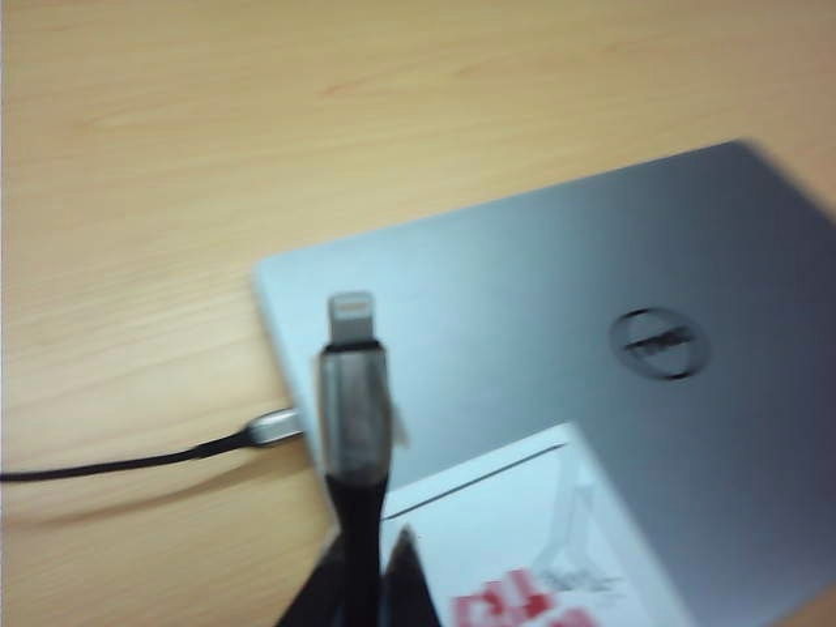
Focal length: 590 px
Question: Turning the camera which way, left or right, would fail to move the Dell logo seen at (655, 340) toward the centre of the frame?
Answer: Left

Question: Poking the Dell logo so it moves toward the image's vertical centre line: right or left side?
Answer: Right

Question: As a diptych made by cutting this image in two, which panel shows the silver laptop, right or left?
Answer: Right

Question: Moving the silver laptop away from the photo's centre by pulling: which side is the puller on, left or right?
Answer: Right

